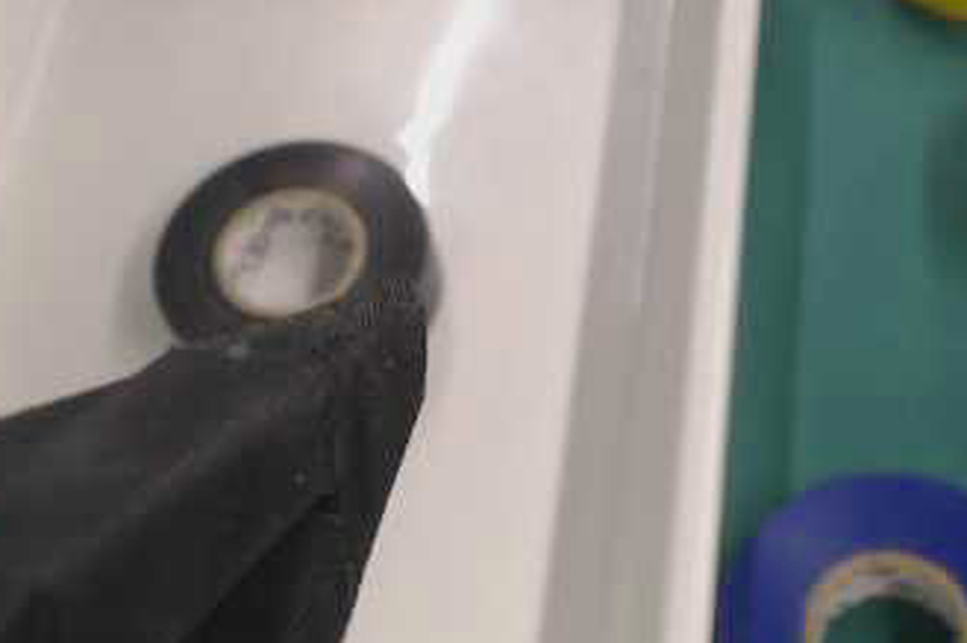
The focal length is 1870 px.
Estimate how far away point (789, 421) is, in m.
0.447
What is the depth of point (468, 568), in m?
0.432
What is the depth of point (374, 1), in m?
0.526
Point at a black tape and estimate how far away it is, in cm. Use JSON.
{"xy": [362, 227], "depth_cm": 45.8}
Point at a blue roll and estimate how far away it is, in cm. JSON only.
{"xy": [865, 535], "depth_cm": 41.1}
